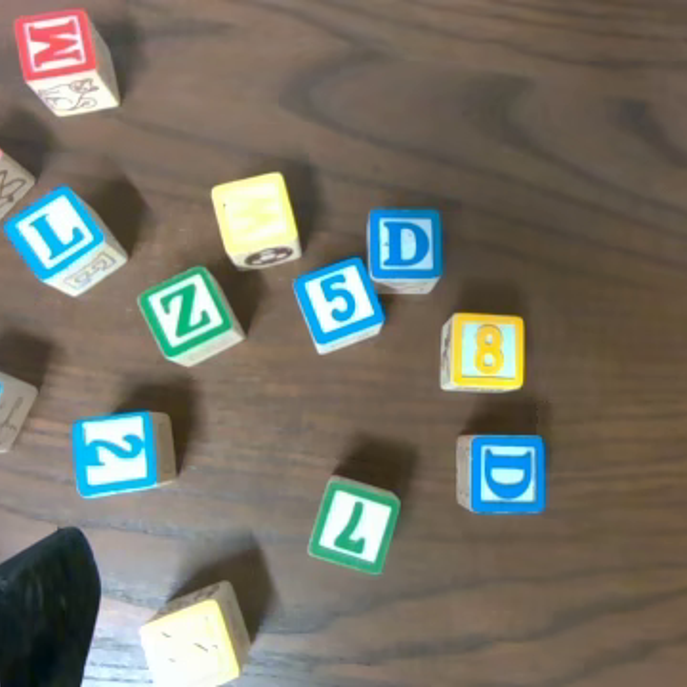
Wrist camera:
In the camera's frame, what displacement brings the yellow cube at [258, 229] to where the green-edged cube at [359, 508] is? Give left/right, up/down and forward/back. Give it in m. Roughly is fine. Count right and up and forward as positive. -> 0.04, -0.11, -0.01
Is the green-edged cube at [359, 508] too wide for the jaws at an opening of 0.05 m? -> No
